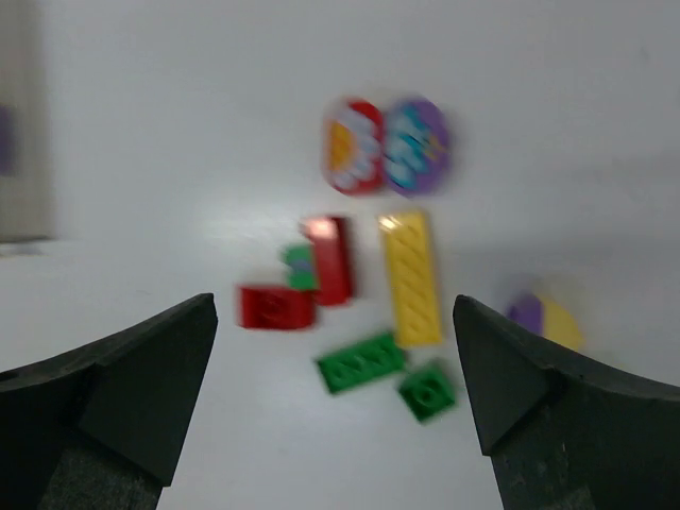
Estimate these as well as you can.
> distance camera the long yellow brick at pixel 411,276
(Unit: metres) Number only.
0.307
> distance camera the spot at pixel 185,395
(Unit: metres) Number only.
0.123
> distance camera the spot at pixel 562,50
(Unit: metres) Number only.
0.280
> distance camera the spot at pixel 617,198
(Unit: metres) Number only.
0.277
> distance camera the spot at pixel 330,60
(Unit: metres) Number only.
0.315
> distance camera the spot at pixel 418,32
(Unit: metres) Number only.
0.300
